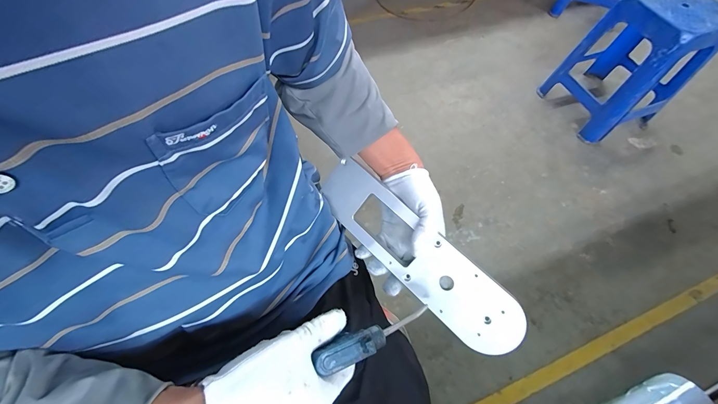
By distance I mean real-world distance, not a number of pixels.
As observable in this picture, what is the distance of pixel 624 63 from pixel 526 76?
346 millimetres

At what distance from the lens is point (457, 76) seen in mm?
1375

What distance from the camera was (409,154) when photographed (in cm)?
40.3

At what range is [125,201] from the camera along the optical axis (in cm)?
20.3

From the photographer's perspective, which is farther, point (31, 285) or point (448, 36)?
point (448, 36)

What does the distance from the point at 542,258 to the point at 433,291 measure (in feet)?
2.532

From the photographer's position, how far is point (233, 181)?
0.278 meters

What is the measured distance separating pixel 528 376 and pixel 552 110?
1.017 meters

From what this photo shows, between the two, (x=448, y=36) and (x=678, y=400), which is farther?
(x=448, y=36)

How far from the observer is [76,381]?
209 mm

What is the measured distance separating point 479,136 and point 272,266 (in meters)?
1.111

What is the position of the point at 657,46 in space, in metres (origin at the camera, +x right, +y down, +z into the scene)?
(0.873, -0.456, 0.886)

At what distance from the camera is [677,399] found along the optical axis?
62.2 cm

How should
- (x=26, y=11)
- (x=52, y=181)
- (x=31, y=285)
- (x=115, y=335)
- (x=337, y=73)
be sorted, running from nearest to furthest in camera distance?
1. (x=26, y=11)
2. (x=52, y=181)
3. (x=31, y=285)
4. (x=115, y=335)
5. (x=337, y=73)

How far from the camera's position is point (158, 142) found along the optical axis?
199mm

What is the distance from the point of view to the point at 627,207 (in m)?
1.030

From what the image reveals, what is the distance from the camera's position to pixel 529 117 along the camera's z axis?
1245mm

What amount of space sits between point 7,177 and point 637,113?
1.511 m

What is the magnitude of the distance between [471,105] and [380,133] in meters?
1.059

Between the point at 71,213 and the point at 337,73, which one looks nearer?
the point at 71,213

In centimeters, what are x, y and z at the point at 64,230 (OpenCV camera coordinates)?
(-17.7, 1.7, 18.2)

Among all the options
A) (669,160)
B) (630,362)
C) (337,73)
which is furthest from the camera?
(669,160)

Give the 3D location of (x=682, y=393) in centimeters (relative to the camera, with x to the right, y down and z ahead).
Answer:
(66.7, 39.4, 62.3)
